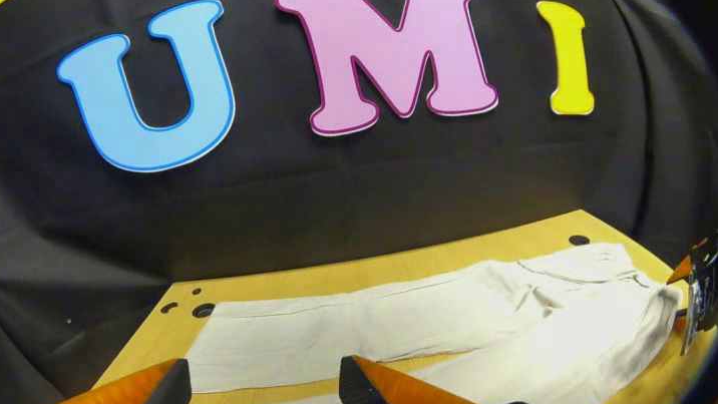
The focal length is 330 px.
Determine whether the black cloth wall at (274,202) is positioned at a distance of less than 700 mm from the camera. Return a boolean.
True

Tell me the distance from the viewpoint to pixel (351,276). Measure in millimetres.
658 mm

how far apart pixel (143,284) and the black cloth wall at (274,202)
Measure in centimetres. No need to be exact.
44 cm

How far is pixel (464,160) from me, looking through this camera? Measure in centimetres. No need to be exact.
59 cm

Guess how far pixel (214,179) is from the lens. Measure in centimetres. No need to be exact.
51 cm

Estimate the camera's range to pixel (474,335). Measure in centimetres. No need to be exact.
42 cm

